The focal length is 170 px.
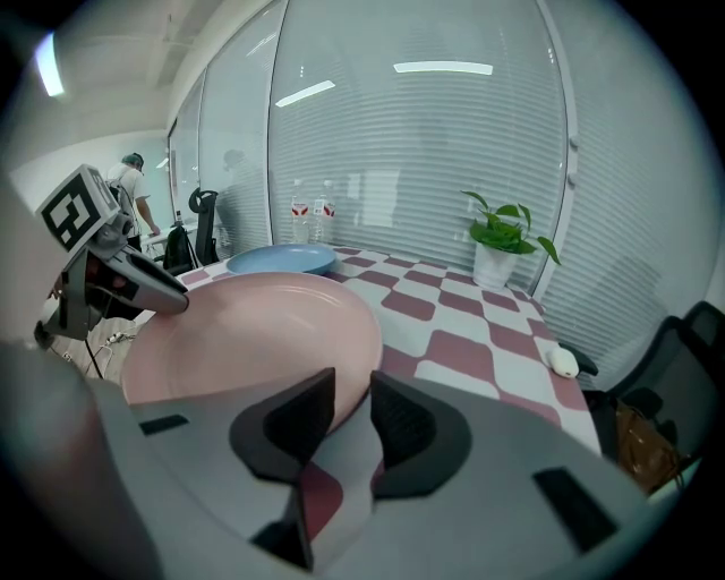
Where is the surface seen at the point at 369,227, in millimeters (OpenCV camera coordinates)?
(53, -213, 566)

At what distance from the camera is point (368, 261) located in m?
0.467

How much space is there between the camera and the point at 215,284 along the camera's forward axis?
187mm

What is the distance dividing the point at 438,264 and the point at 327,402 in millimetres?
495

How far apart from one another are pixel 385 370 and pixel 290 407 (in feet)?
0.391

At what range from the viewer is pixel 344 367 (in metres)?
0.138

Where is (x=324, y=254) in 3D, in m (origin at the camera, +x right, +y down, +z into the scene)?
(-0.077, -0.090, 0.432)

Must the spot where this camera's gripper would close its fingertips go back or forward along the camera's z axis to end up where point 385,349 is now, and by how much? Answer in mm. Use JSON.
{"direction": "forward", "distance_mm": 80}

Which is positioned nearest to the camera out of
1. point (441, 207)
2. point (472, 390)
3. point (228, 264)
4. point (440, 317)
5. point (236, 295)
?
point (472, 390)

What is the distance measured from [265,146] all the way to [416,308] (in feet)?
2.998

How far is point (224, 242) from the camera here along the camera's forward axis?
3.800 feet

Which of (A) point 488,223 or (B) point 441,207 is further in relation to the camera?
(B) point 441,207

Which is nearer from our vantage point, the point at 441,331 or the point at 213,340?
the point at 213,340

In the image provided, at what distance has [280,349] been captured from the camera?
0.521ft

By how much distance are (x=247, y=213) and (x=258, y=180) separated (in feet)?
0.761

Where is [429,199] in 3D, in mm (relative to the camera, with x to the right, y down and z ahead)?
(221, -261, 443)

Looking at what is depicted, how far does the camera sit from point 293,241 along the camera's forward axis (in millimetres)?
598

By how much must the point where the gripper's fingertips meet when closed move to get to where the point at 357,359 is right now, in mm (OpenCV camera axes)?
(9, 7, 31)

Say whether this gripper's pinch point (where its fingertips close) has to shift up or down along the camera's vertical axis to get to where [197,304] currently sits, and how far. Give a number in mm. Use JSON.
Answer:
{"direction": "up", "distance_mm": 34}

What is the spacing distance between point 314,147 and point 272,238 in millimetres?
476

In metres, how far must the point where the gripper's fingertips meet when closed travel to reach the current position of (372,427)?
0.058

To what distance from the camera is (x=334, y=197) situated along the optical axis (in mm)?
579

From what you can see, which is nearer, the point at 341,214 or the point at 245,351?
the point at 245,351

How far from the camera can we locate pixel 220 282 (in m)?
0.191

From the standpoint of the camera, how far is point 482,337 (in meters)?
0.204

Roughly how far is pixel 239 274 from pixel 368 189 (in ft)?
1.570

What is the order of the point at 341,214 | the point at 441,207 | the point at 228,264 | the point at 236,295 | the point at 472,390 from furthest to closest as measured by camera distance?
1. the point at 341,214
2. the point at 441,207
3. the point at 228,264
4. the point at 236,295
5. the point at 472,390
